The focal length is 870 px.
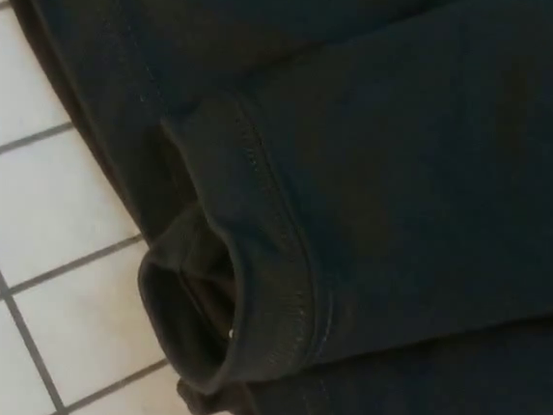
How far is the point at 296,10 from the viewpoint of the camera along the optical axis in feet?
0.938

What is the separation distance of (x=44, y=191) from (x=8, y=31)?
0.155 ft

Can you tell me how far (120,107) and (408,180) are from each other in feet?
0.286

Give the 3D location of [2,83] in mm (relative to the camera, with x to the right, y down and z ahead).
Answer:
(-78, -36, 262)

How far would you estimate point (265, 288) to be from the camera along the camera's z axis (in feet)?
0.730

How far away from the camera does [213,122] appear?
25.0cm

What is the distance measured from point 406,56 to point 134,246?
0.339 ft

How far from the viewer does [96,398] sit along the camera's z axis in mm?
271

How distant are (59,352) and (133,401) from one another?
0.089 feet

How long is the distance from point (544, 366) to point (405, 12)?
12.8 cm

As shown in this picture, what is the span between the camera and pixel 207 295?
262 millimetres

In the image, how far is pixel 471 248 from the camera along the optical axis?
0.246 m

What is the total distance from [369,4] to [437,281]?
0.342ft

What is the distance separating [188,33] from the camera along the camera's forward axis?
0.271 m

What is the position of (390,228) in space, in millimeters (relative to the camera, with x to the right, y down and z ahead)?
(32, 6, 240)

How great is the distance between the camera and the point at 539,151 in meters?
0.270

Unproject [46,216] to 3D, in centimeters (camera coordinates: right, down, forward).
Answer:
(-6.7, 0.3, 26.5)

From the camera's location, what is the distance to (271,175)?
0.790ft
